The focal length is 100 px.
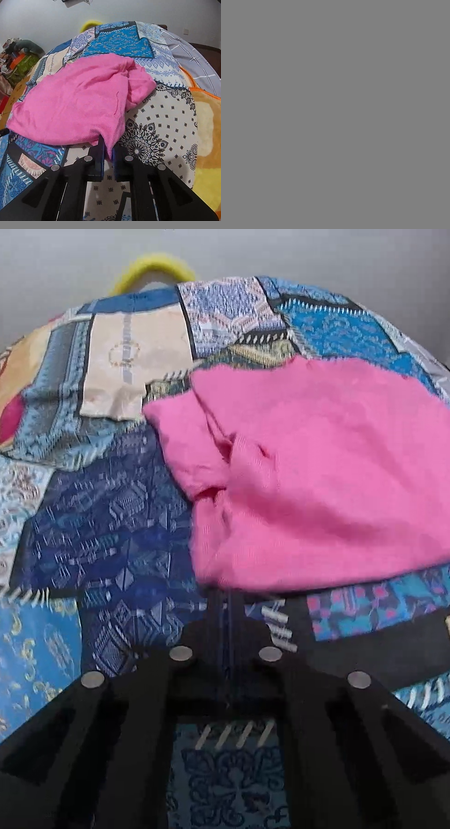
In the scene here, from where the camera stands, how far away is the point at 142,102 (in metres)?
0.18

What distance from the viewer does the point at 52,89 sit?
19.8 centimetres

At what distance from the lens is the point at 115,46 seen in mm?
325

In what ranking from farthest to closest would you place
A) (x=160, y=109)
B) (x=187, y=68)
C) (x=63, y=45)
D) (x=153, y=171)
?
(x=63, y=45) > (x=187, y=68) > (x=160, y=109) > (x=153, y=171)

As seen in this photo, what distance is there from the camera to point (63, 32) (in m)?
1.03

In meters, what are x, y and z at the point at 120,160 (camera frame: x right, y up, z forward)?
(0.008, -0.040, 0.078)

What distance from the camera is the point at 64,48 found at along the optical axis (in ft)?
1.76

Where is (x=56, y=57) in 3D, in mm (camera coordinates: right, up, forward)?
(-307, 311, 492)

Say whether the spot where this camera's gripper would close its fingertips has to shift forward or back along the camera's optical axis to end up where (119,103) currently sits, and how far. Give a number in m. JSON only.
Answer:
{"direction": "forward", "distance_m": 0.021}

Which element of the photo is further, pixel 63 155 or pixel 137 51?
pixel 137 51

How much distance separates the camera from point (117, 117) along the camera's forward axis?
13.2cm

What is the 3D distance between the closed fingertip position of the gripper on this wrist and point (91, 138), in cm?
2.0

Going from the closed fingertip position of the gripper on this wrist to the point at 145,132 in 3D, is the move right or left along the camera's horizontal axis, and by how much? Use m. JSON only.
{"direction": "right", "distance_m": 0.063}

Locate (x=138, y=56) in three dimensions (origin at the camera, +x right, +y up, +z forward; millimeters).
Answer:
(82, 158, 272)

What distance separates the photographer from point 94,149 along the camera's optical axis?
9.2cm

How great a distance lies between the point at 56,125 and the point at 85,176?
0.12 meters

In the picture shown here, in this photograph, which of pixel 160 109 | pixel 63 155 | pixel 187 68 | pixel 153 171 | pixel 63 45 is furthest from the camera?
pixel 63 45

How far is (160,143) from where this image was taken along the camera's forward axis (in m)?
0.15

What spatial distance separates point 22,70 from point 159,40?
161.3 cm

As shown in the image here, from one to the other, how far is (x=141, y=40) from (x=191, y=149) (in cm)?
36.2

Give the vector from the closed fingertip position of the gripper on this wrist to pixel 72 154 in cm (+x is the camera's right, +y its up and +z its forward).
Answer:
(-5.4, -2.9, 1.7)

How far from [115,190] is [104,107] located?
0.12 m

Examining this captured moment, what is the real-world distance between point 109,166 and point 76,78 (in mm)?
171

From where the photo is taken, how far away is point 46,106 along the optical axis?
0.18 m

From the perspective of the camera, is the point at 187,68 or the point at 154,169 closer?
the point at 154,169

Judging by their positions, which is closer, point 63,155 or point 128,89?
point 63,155

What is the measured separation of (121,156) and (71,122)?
98 mm
